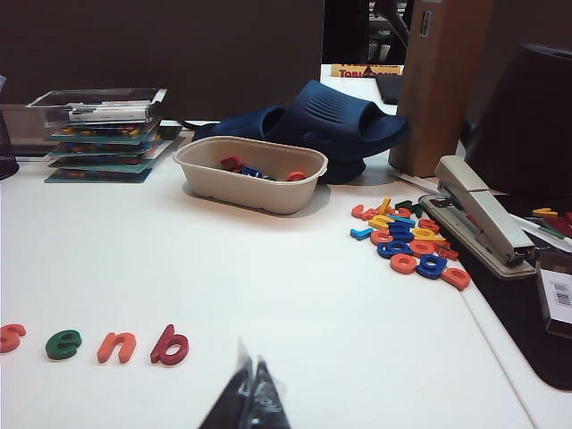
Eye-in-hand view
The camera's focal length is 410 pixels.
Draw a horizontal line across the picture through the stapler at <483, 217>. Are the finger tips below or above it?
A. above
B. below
B
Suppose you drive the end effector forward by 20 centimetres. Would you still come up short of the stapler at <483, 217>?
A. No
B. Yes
B
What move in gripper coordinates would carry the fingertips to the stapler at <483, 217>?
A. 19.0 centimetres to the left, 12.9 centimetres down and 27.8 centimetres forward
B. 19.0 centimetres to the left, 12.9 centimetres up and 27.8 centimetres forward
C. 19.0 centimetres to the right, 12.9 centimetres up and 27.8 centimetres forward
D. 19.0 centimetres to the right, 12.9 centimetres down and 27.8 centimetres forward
D
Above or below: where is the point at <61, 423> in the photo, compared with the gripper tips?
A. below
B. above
A
